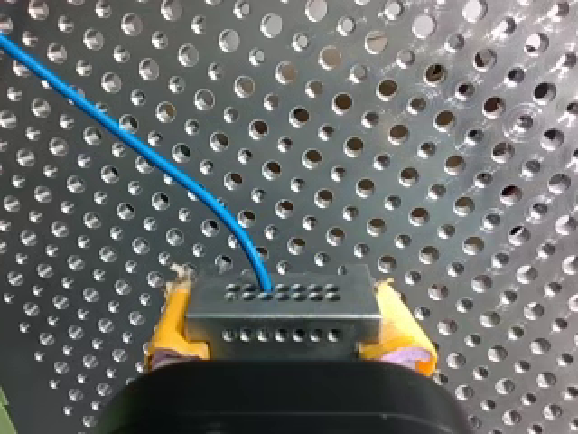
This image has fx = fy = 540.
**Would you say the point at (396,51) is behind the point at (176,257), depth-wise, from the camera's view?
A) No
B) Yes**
A

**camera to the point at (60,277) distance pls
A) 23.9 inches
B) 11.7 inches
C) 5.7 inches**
B

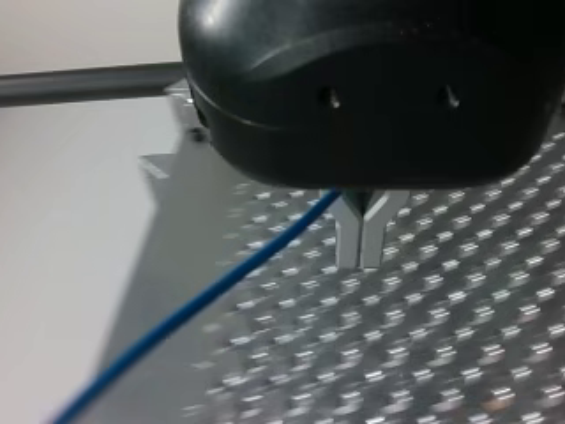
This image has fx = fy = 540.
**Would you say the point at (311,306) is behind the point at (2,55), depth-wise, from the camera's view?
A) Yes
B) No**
B

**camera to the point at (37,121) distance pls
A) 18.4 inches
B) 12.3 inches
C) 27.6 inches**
A

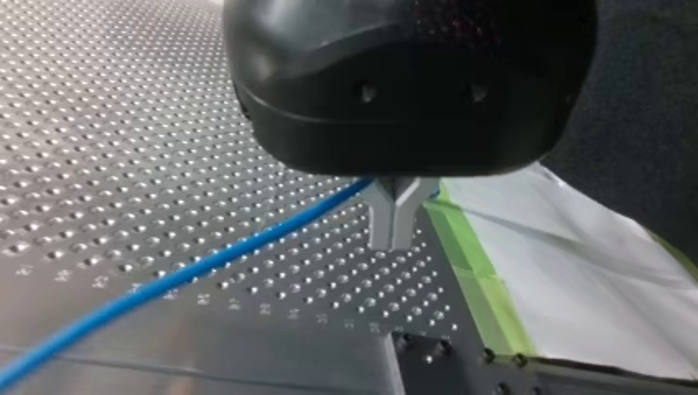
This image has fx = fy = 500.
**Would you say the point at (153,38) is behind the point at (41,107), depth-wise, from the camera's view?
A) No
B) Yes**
B

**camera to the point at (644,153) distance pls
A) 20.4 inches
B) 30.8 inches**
B

